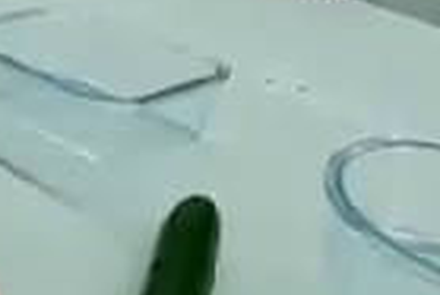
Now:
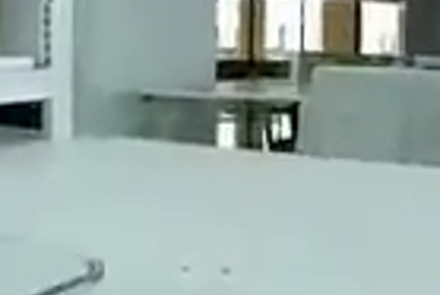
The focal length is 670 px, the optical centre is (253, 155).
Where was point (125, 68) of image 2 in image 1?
out of view
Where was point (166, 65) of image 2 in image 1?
out of view
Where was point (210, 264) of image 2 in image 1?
[288, 83]
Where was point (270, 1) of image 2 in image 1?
out of view
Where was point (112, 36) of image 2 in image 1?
out of view
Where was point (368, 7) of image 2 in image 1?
out of view
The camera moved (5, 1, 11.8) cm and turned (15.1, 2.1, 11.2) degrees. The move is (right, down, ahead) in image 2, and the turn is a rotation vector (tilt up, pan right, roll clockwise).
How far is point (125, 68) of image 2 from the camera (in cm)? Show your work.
Same point in image 1: out of view, so can't triangulate
Estimated depth ~ 302.9 cm
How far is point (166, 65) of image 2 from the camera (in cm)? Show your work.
Same point in image 1: out of view, so can't triangulate
Estimated depth ~ 330.4 cm
